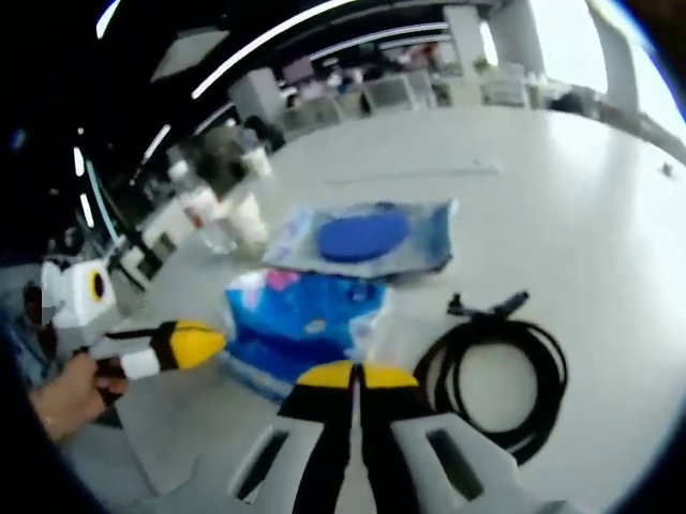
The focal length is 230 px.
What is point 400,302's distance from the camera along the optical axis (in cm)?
18.6

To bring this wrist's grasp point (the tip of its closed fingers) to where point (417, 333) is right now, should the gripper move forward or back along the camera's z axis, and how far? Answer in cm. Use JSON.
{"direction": "forward", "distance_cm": 3.5}

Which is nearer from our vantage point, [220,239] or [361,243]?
[361,243]

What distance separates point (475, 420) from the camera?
0.340ft

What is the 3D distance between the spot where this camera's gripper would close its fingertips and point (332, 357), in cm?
2.7

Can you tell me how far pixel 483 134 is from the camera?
0.39 m

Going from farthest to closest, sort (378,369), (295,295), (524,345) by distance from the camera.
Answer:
(295,295)
(524,345)
(378,369)

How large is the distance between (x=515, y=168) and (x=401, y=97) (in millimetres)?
1963

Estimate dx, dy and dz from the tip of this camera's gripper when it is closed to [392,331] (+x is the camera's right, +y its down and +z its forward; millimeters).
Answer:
(20, -2, 42)

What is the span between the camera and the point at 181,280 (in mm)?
359

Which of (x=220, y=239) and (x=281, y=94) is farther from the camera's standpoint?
(x=281, y=94)

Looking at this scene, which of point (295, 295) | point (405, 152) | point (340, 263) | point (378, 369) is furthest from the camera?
point (405, 152)

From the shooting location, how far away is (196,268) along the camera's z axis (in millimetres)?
362

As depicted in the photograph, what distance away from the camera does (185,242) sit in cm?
50.1

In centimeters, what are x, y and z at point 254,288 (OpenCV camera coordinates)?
(-8.6, 2.3, 18.6)

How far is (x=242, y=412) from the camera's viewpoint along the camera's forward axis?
0.15 m

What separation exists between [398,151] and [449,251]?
13.14 inches

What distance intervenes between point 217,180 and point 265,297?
5393mm

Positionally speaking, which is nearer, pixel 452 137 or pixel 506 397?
pixel 506 397

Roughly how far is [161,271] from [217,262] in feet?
0.96

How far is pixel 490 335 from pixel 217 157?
579.7 centimetres

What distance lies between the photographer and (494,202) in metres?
0.23

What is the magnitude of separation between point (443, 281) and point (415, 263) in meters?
0.03

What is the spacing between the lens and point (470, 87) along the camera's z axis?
180.3cm

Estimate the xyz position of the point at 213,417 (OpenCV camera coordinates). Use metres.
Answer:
(-0.134, 0.149, 0.151)

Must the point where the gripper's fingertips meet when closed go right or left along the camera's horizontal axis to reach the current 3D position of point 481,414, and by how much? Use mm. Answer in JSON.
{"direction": "right", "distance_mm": 71}

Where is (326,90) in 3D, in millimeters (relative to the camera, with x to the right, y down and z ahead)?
(-399, -2596, 2706)
